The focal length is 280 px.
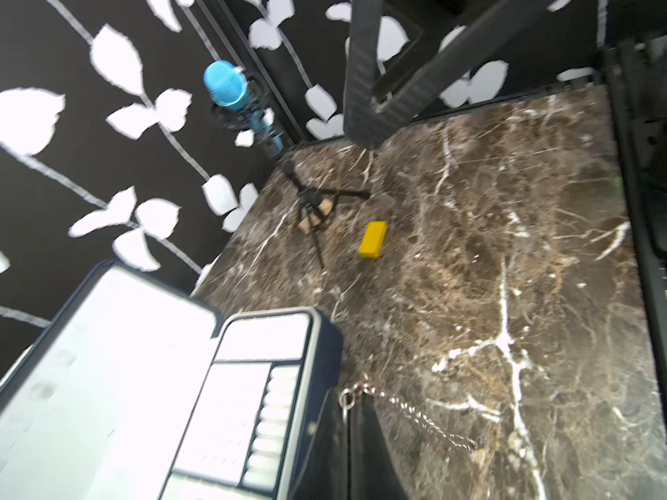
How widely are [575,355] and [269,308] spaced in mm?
415

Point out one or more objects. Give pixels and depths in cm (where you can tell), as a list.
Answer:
- tripod (311, 204): 48.3 cm
- jewelry chain (423, 418)
- marble (497, 260): 34.2 cm

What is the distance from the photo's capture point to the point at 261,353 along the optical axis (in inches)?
13.86

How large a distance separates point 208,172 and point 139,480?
55.8 cm

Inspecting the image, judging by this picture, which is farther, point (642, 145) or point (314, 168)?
point (314, 168)

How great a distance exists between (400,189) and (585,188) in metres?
0.260

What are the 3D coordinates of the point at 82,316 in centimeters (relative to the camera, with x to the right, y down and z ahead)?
(-27.6, 6.8, 32.8)

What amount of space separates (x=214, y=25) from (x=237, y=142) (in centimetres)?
25.5

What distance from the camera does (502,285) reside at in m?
0.322

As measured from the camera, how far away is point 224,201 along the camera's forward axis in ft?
2.389

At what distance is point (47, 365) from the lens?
11.79 inches

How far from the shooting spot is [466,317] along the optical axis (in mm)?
323

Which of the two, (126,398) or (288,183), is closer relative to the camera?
(126,398)

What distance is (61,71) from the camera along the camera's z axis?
48.2 cm

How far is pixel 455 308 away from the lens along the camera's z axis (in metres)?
0.336

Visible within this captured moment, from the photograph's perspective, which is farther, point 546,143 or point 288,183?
point 288,183

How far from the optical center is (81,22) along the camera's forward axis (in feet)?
1.631

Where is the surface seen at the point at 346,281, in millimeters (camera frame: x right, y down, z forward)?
(21, 45, 444)
